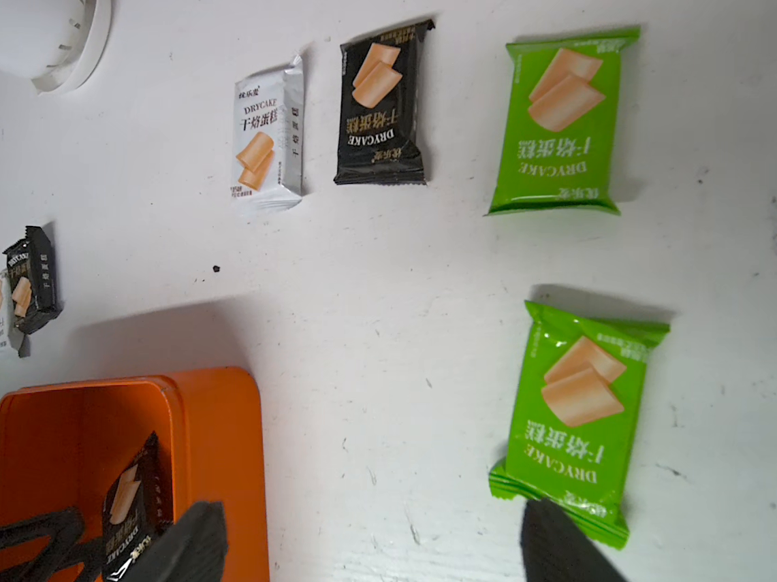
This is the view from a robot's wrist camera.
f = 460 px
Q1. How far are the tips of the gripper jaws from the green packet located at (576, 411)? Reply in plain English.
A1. About 11.6 cm.

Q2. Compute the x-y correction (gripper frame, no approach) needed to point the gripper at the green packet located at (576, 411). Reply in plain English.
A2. Go 8.0 cm to the right and 4.0 cm down.

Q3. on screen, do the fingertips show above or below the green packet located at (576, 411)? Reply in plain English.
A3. In the image, the fingertips are below the green packet located at (576, 411).

